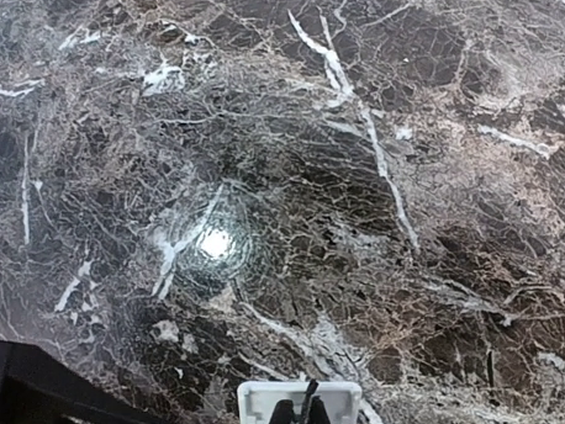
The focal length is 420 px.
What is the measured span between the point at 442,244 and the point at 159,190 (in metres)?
0.154

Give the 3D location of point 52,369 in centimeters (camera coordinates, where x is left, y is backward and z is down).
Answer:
(8.6, -13.5, 5.9)

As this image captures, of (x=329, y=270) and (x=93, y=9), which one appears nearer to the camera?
(x=329, y=270)

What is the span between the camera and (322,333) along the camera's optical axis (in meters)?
0.192

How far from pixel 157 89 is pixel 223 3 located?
0.257 feet

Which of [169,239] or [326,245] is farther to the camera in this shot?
[169,239]

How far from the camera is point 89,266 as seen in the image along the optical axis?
0.230m

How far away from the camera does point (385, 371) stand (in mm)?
180

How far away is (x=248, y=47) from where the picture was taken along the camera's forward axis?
9.87 inches

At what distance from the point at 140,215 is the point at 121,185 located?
0.025m

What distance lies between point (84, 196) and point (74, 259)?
4.0 centimetres

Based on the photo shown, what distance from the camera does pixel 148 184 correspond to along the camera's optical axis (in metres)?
0.237

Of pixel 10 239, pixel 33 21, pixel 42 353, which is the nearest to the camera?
pixel 42 353

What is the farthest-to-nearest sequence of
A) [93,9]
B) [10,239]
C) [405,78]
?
1. [93,9]
2. [10,239]
3. [405,78]

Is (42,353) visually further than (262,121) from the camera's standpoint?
No

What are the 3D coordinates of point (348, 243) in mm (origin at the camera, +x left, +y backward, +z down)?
(-32, -201, 15)

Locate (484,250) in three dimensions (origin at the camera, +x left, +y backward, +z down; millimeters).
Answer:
(-96, -185, 19)

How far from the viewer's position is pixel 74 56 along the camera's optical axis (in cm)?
29.0

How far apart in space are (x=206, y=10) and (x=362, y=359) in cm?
24.3

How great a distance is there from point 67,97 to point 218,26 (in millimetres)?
124

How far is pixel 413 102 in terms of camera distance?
0.215 metres

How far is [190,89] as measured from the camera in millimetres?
251

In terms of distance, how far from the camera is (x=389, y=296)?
190 millimetres
